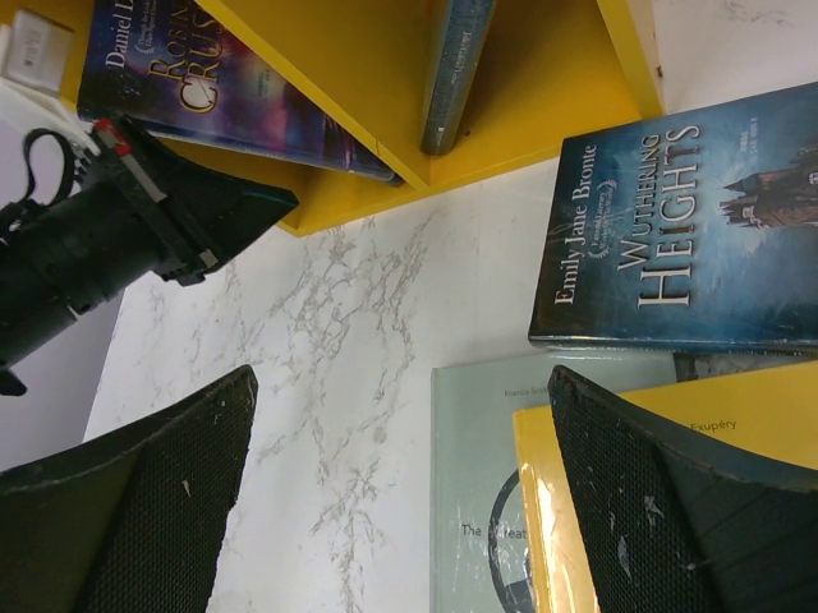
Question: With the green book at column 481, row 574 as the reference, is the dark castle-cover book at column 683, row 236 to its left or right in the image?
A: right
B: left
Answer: A

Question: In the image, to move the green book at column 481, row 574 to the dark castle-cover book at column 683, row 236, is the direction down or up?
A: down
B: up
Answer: B

